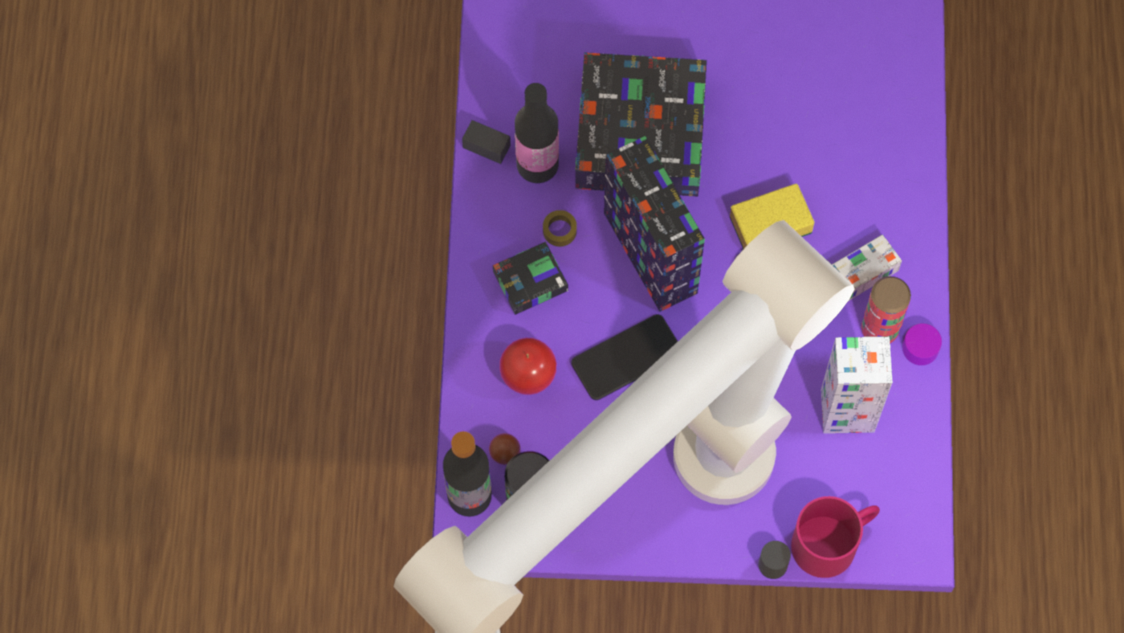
camera range to the mug at pixel (828,535) = 342cm
the box at pixel (486,141) observed depth = 360cm
the sponge at pixel (770,212) camera depth = 355cm
the spot at pixel (75,342) distance to camera = 450cm
the spot at pixel (242,592) depth from viewpoint = 434cm
